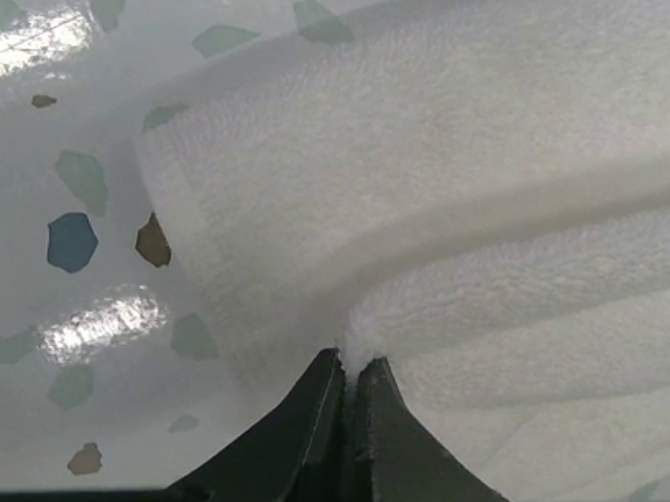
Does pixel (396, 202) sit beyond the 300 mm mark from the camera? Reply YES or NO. NO
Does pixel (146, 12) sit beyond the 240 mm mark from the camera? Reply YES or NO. NO
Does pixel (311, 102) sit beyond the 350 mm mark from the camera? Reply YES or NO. NO
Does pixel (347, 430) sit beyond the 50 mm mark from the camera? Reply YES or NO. YES
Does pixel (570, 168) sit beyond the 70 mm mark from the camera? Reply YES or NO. YES
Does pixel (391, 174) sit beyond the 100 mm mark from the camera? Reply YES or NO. YES
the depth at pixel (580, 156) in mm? Depth: 174 mm.
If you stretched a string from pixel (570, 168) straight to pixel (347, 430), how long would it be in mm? It's about 109 mm.
